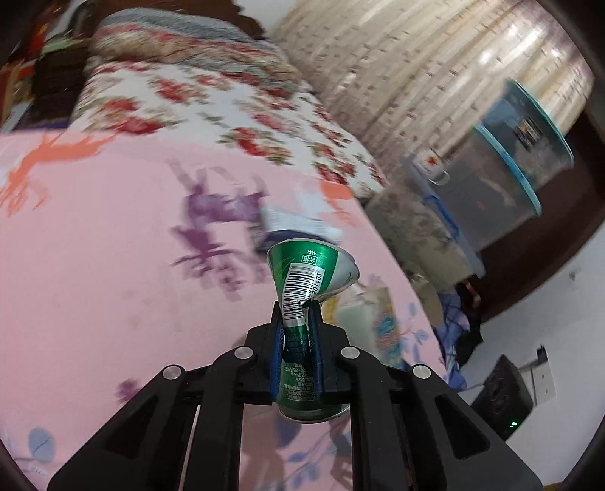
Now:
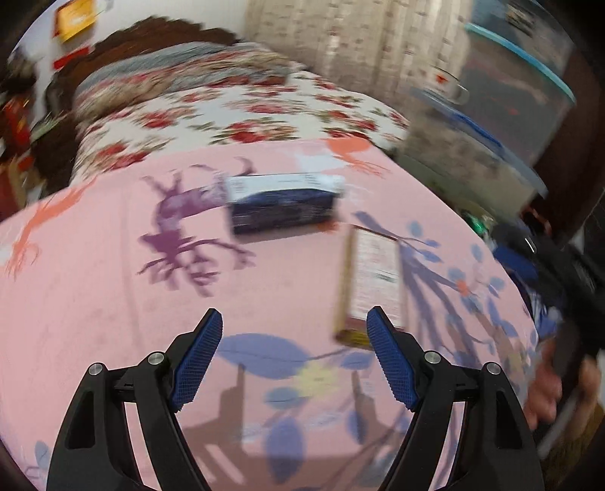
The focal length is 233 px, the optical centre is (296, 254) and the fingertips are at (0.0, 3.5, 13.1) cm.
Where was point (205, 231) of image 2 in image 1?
[230, 241]
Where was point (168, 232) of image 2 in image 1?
[199, 231]
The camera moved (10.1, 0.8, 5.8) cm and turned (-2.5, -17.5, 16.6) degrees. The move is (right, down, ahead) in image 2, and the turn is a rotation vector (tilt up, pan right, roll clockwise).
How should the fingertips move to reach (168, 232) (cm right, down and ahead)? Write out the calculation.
In image 1: (199, 231)
Lens distortion: too large to triangulate
Estimated depth ≈ 22.4 cm
Right of the camera ≈ -13.9 cm
Down from the camera ≈ -2.4 cm
Offset = (right, down, depth) − fingertips = (-13.9, -2.4, 22.4) − (0.0, 3.5, 13.1) = (-13.9, -5.9, 9.3) cm
Between the fingers? no
